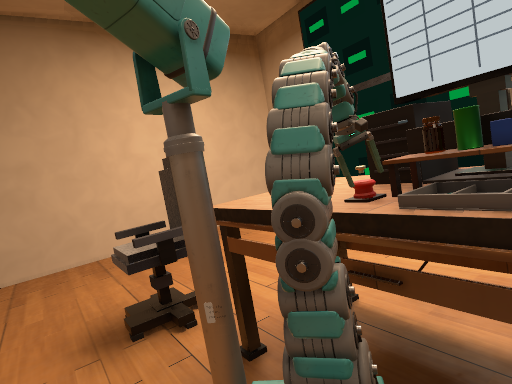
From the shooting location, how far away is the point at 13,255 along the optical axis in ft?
13.034

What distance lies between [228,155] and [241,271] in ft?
13.780

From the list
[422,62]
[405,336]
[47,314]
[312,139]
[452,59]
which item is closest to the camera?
[312,139]

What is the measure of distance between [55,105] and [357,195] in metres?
4.497

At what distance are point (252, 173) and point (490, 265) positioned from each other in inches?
185.23

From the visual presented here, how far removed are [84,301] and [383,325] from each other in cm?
249.1

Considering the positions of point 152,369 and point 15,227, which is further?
point 15,227

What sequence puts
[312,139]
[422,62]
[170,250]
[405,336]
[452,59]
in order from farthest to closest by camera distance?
1. [170,250]
2. [405,336]
3. [422,62]
4. [452,59]
5. [312,139]

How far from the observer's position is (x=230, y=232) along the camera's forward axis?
156.2cm

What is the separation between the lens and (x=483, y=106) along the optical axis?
1040mm

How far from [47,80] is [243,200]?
3.949 meters

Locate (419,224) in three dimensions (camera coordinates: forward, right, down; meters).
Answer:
(0.715, 0.355, 0.071)

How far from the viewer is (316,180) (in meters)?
0.503

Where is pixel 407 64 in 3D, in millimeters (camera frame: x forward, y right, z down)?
(1188, 547, -461)

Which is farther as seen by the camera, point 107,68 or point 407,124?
point 107,68

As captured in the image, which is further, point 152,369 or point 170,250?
point 170,250

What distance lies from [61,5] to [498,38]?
184.46 inches

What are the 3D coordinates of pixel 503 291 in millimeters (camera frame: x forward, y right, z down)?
(619, 466, 187)

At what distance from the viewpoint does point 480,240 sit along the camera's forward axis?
24.43 inches

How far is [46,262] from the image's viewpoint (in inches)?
163.63

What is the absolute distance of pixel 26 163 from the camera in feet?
13.343

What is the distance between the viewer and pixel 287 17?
5274mm

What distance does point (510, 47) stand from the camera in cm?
93.9
